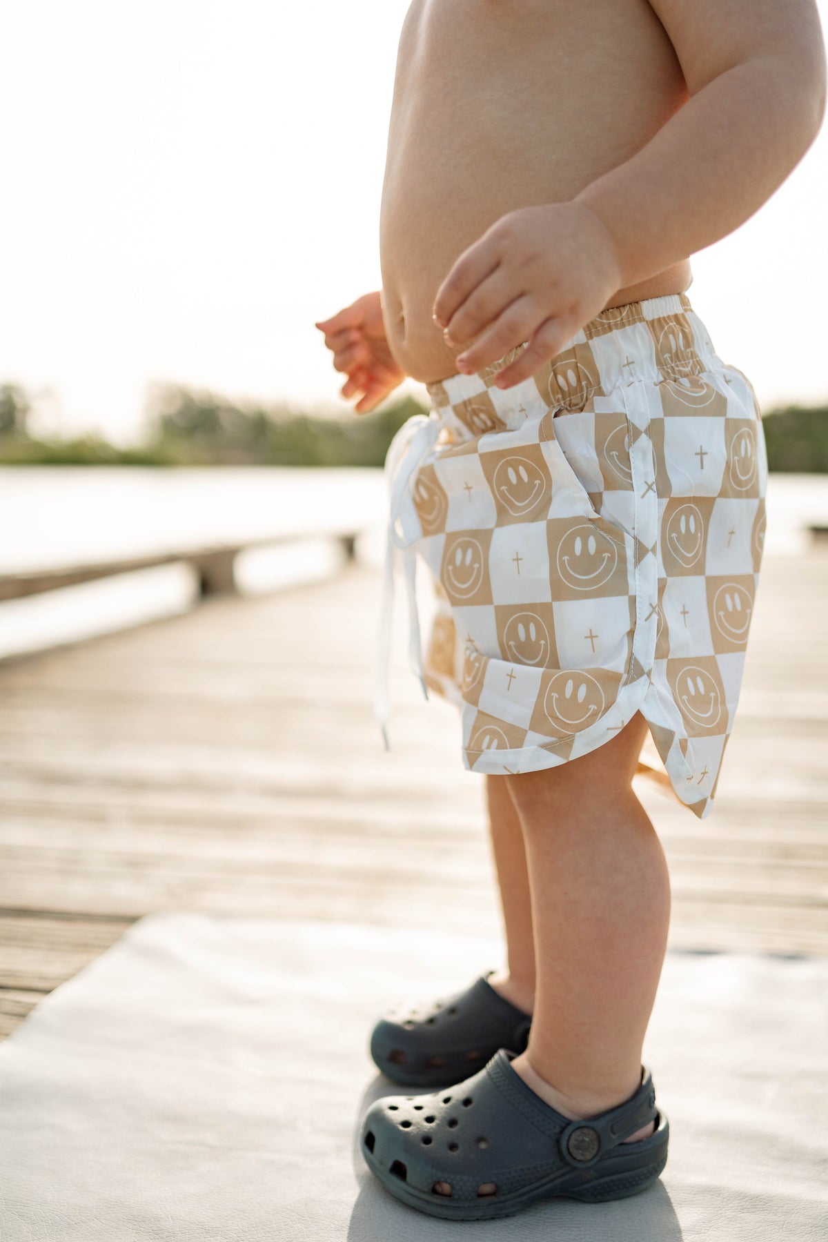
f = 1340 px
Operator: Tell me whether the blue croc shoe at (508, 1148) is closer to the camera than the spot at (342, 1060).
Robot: Yes
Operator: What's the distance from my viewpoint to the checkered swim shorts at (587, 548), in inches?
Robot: About 25.2 inches
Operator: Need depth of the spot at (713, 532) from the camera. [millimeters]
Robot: About 665 millimeters
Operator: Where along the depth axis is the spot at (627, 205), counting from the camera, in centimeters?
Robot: About 58.8 centimeters
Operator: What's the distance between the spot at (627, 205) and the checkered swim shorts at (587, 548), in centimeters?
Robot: About 15.7 centimeters
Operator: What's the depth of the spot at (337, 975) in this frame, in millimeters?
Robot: About 907 millimeters
